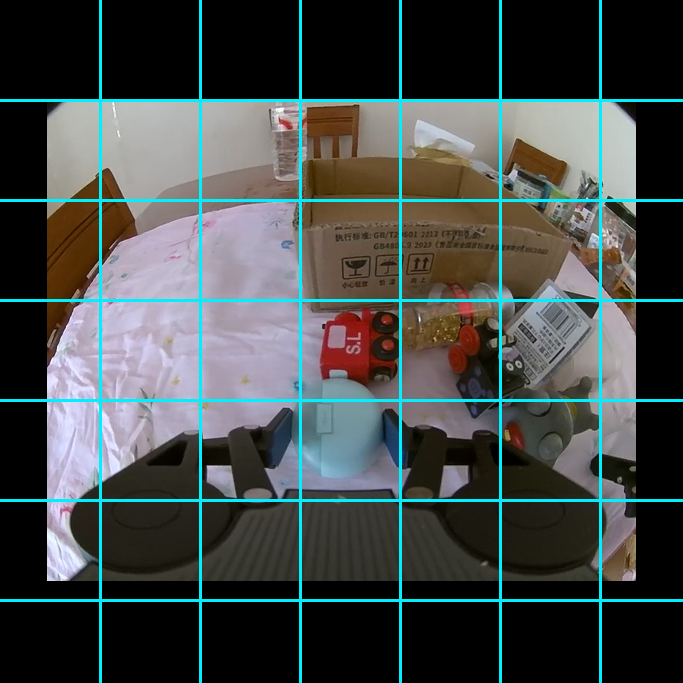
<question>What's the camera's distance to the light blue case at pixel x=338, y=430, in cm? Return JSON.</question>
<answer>{"result_cm": 12.8}</answer>
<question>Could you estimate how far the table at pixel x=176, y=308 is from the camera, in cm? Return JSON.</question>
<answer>{"result_cm": 21.8}</answer>
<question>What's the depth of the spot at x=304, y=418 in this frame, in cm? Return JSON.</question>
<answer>{"result_cm": 13.4}</answer>
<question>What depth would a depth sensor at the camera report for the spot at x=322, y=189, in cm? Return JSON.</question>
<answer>{"result_cm": 34.7}</answer>
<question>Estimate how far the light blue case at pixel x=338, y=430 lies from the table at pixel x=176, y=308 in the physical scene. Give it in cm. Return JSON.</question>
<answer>{"result_cm": 18.9}</answer>
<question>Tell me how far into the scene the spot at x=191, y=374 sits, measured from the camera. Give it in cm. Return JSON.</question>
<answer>{"result_cm": 17.7}</answer>
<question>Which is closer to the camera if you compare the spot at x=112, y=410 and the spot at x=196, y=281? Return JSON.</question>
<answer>{"result": "spot at x=112, y=410"}</answer>
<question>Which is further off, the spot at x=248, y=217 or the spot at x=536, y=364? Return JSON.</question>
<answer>{"result": "spot at x=248, y=217"}</answer>
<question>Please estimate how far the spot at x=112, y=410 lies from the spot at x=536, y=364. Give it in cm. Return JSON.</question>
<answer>{"result_cm": 31.3}</answer>
